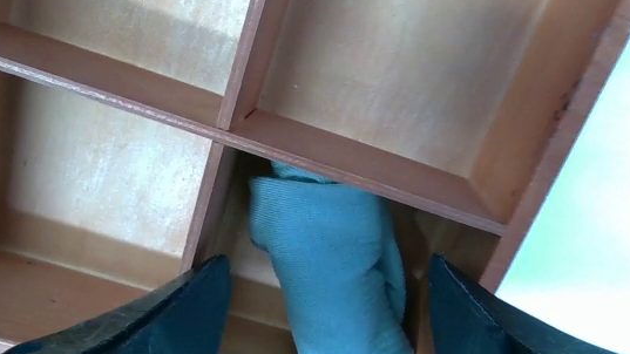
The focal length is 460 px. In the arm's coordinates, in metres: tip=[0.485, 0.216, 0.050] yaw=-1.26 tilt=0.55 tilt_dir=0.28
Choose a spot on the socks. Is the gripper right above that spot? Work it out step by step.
Socks: at (334, 285)
Going straight down, the gripper lands at: (327, 267)
Error right in the image ≈ 0.002 m
Error up in the image ≈ -0.003 m
Image right, in the arm's axes = (cos(yaw), sin(yaw)) = (cos(-1.26), sin(-1.26)) = (0.306, -0.952)
Image up, in the arm's axes = (-sin(yaw), cos(yaw)) = (0.952, 0.306)
Move = error right × image right + error up × image up = 0.002 × (0.306, -0.952) + (-0.003) × (0.952, 0.306) = (-0.002, -0.003) m
Target = tip + move = (0.485, 0.216) + (-0.002, -0.003) = (0.483, 0.213) m
Distance to move = √((-0.002)² + (-0.003)²) = 0.004 m
Lined up (within 0.02 m)? 0.004 < 0.02, so yes
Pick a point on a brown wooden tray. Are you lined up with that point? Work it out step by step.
Brown wooden tray: at (569, 108)
Going straight down, the gripper lands at: (327, 267)
Error right in the image ≈ 0.062 m
Error up in the image ≈ 0.053 m
Image right, in the arm's axes = (cos(yaw), sin(yaw)) = (cos(-1.26), sin(-1.26)) = (0.306, -0.952)
Image up, in the arm's axes = (-sin(yaw), cos(yaw)) = (0.952, 0.306)
Move = error right × image right + error up × image up = 0.062 × (0.306, -0.952) + 0.053 × (0.952, 0.306) = (0.069, -0.043) m
Target = tip + move = (0.485, 0.216) + (0.069, -0.043) = (0.554, 0.173) m
Distance to move = √(0.069² + (-0.043)²) = 0.081 m
Lined up (within 0.02 m)? 0.081 ≥ 0.02, so no
